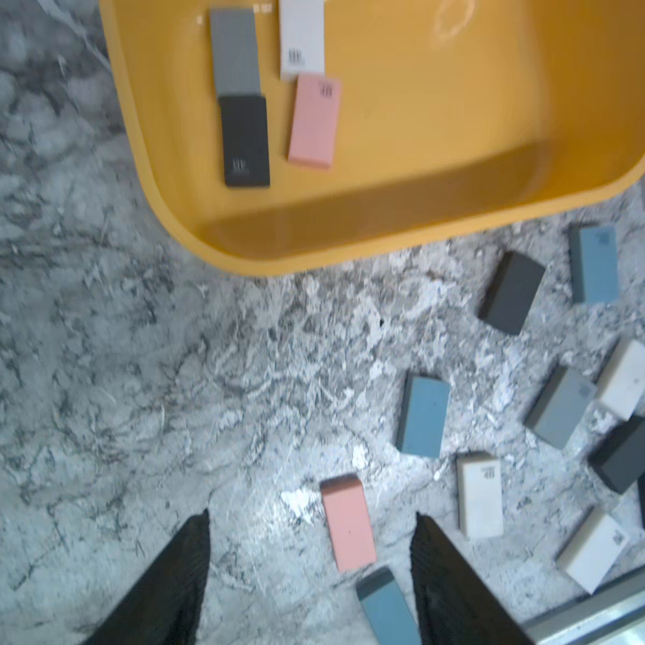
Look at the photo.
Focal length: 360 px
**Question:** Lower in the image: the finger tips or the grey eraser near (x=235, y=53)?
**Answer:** The finger tips

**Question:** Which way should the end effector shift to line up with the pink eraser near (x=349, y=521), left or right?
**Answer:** Right

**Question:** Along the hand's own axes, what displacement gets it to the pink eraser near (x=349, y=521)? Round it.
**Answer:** Right by 1 inch, then down by 4 inches, then forward by 3 inches

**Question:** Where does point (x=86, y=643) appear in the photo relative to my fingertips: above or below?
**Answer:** Below

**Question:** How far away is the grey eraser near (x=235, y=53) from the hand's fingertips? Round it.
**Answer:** 9 inches

